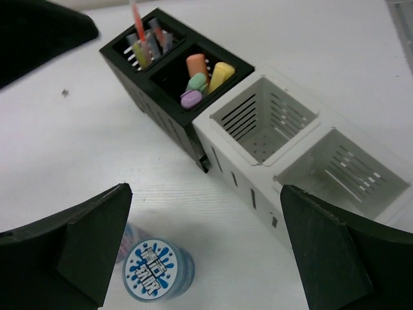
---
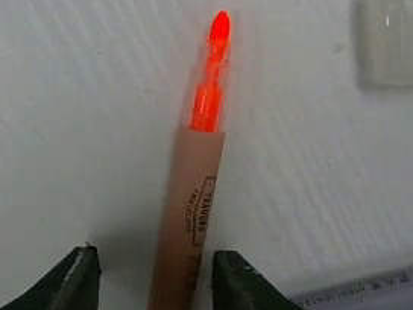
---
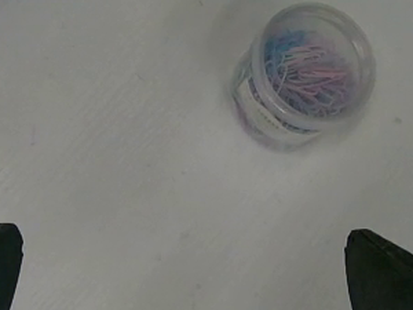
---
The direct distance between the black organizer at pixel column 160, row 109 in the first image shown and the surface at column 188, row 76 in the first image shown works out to 8 cm.
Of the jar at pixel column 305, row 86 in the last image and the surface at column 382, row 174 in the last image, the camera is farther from the surface at column 382, row 174 in the last image.
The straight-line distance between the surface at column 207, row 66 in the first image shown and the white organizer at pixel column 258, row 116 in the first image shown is 9 cm.
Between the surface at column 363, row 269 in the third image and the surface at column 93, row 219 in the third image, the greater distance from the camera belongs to the surface at column 93, row 219 in the third image.
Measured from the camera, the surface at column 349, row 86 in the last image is 25 cm away.
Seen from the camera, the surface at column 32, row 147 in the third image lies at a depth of 27 cm.
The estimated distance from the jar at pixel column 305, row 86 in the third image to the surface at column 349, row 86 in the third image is 2 cm.
